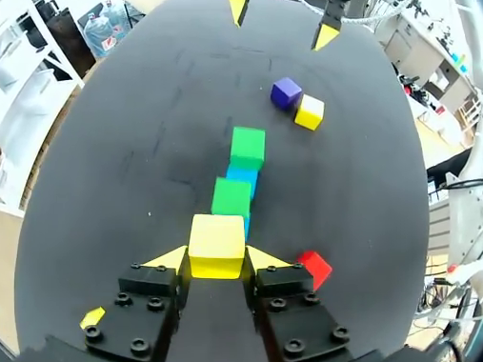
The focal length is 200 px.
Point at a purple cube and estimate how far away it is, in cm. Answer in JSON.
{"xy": [286, 92], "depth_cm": 23.8}
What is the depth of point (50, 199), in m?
0.23
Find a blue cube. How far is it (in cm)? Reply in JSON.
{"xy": [235, 173], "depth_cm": 20.2}
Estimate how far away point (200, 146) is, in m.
0.25
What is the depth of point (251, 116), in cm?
26.1
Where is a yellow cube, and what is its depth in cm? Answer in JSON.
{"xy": [216, 249], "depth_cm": 9.8}
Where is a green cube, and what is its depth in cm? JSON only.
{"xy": [248, 150], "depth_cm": 17.8}
